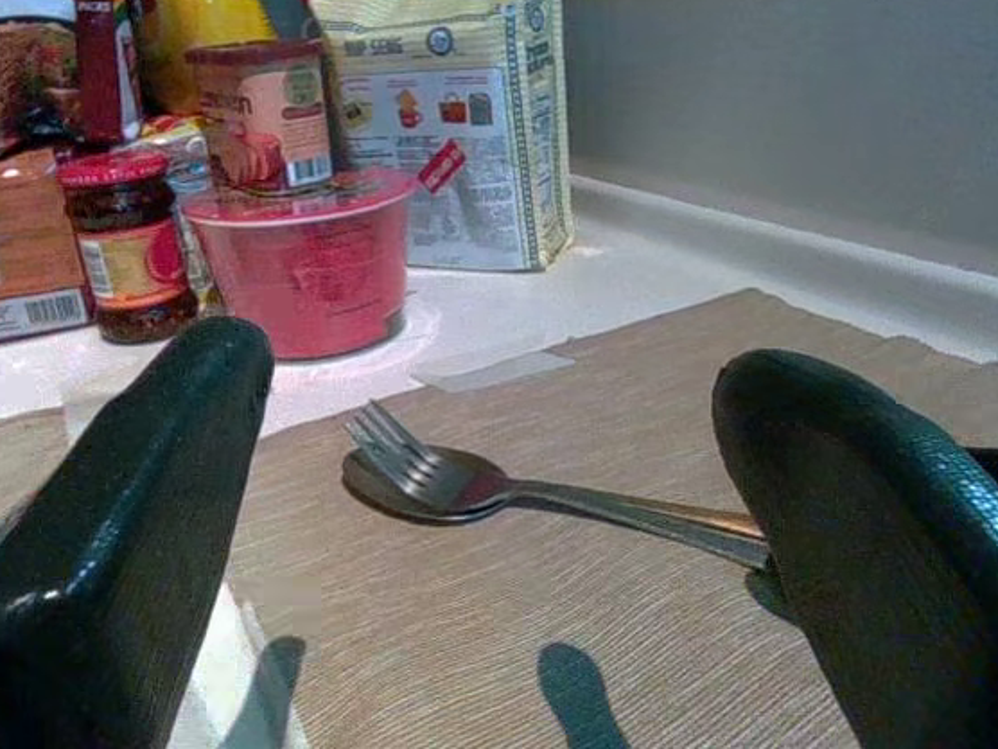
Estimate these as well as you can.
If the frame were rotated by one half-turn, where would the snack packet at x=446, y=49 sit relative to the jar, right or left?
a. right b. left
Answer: b
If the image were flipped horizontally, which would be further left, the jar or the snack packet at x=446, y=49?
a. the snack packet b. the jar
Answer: a
